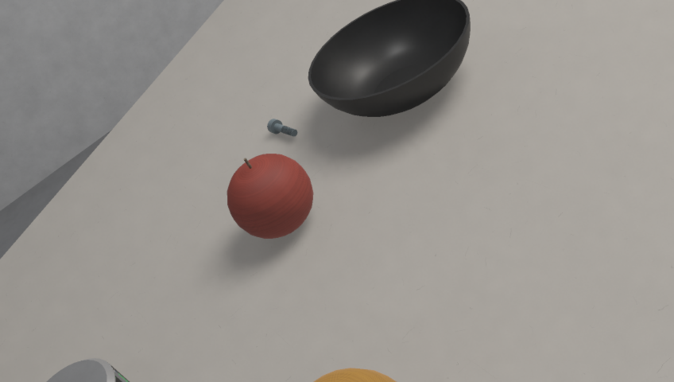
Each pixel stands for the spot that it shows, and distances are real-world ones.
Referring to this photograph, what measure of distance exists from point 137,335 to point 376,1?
19.82 inches

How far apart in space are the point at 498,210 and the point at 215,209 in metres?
0.292

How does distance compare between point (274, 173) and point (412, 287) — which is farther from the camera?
point (274, 173)

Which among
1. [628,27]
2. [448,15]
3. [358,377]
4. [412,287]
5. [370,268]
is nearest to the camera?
[358,377]

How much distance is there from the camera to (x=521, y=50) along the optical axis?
2.105 feet

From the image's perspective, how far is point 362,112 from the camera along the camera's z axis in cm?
62.1

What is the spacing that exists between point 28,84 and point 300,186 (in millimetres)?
2350

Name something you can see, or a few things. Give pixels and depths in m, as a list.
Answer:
- bowl (392, 57): 0.716 m

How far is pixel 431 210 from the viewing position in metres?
0.538

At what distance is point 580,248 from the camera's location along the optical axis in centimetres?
45.0

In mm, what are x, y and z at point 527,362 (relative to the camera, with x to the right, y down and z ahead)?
(114, 103, 408)

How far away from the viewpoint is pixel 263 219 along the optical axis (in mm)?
555

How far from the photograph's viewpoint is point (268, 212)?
1.811ft

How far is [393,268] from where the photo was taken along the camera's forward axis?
0.511 m

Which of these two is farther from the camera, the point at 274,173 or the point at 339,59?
the point at 339,59

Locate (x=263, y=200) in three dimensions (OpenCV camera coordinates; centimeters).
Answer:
(-6.0, 0.8, 55.0)

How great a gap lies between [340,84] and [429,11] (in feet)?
0.384

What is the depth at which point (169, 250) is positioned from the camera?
2.153ft
